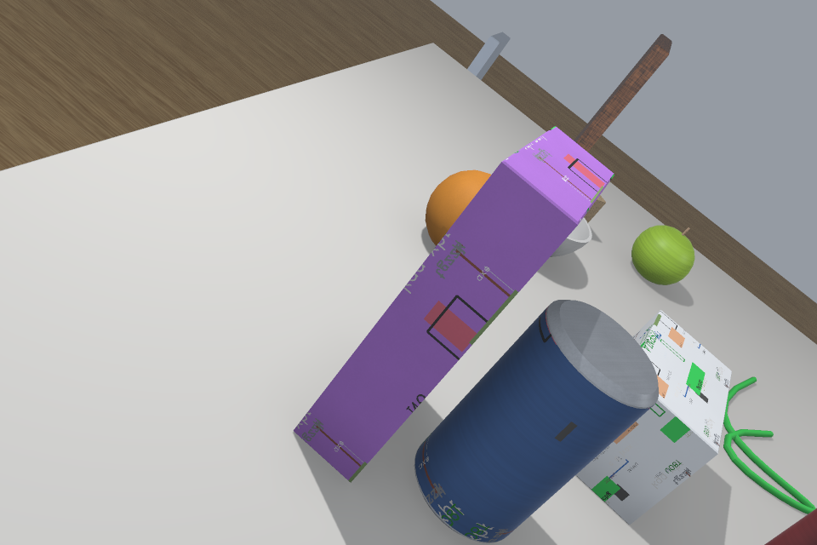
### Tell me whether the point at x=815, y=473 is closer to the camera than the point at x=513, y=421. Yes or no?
No

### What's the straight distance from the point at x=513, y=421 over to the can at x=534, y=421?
1 cm

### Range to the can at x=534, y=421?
35 cm

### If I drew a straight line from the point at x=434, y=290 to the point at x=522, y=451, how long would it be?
9 cm

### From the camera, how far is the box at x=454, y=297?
32 cm

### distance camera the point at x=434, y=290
33 cm

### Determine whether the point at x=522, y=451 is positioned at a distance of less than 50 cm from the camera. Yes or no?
Yes

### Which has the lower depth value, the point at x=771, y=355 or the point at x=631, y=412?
The point at x=631, y=412

